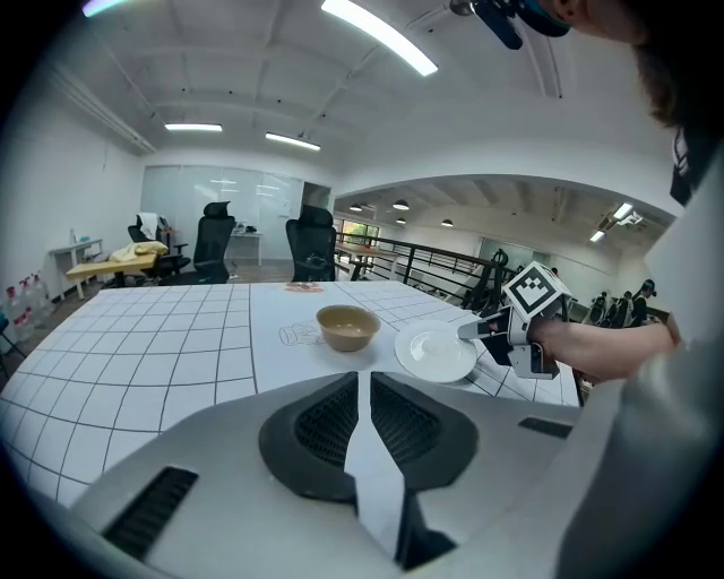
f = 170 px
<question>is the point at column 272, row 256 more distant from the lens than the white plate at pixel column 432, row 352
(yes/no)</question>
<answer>Yes.</answer>
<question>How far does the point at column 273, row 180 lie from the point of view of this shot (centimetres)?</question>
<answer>Roughly 383.4 centimetres.</answer>
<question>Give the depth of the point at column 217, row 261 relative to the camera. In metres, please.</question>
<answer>Roughly 1.235 metres.</answer>
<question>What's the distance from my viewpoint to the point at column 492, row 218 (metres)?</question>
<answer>Roughly 3.947 metres.</answer>
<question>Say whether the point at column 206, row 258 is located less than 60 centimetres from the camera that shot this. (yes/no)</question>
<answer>No.</answer>
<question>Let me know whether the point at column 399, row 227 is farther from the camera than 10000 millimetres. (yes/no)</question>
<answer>No.</answer>
